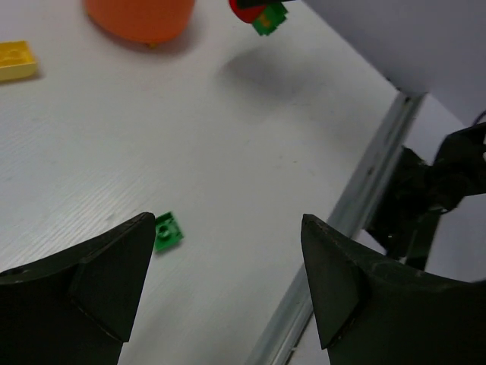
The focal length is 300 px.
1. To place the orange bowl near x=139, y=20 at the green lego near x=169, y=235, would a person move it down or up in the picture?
down
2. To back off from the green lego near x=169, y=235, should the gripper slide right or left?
right
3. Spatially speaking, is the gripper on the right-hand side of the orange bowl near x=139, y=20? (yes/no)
yes
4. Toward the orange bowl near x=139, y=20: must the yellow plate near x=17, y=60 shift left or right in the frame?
right
